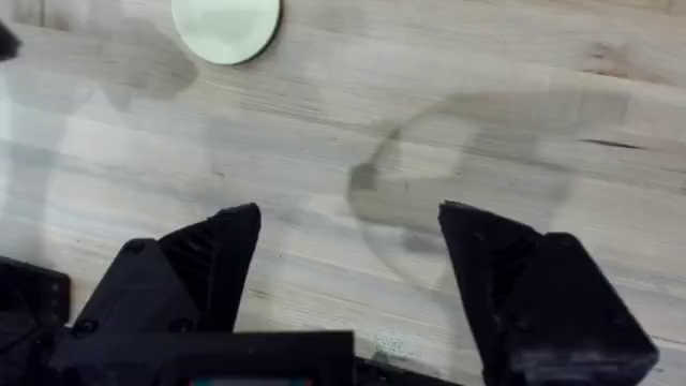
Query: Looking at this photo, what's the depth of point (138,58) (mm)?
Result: About 425 mm.
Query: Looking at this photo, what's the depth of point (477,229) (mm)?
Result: About 188 mm.
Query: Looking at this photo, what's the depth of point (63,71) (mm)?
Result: About 444 mm.
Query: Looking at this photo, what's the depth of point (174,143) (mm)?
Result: About 434 mm.
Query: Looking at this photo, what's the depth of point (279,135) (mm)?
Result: About 411 mm.
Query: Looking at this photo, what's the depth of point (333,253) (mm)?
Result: About 422 mm.
